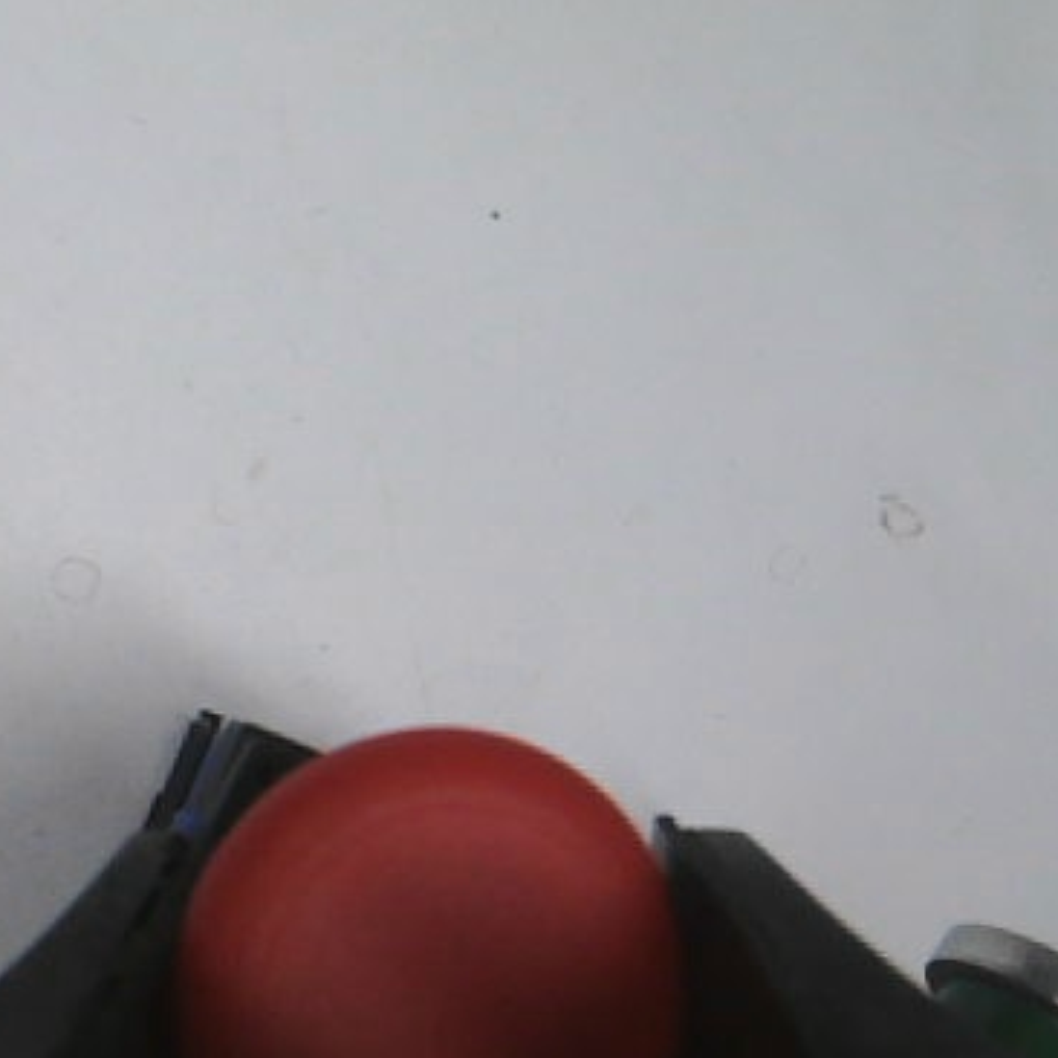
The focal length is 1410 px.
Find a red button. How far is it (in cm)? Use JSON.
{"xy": [429, 984], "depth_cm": 10.3}
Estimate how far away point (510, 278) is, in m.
0.193
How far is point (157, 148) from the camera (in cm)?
17.2
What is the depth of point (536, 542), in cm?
19.4
